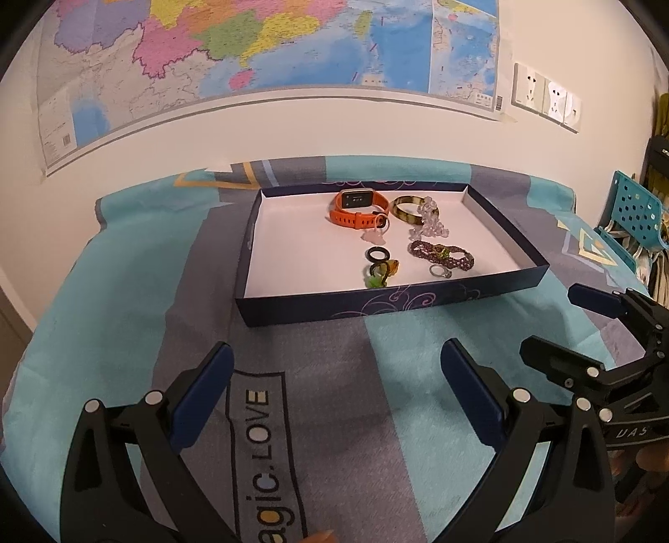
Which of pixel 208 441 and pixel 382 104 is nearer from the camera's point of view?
pixel 208 441

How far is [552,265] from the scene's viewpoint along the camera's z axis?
247 millimetres

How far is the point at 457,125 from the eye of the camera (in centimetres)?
34.5

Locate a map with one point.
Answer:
(251, 49)

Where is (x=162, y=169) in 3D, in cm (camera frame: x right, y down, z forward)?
(-28.7, -16.6, 32.9)

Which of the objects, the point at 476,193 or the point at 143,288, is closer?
the point at 143,288

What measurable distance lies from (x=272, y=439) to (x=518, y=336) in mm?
205

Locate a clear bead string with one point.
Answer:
[432, 221]

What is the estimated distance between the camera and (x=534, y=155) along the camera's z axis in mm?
380

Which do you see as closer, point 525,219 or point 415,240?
point 415,240

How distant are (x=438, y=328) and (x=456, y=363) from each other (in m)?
0.101

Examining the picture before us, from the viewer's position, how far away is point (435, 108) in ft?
1.072

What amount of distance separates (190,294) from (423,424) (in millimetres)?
215

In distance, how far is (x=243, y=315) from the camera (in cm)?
17.6

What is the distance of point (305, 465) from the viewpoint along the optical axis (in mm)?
113

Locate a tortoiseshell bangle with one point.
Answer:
[407,211]

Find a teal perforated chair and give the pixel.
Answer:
[635,214]

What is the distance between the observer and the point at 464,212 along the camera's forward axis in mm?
326

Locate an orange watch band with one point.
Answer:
(356, 206)

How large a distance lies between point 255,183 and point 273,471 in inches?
14.11

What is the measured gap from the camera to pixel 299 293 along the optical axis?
212mm

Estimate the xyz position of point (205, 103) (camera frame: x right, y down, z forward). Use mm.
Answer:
(-192, -242, 281)

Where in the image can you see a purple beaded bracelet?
(443, 255)
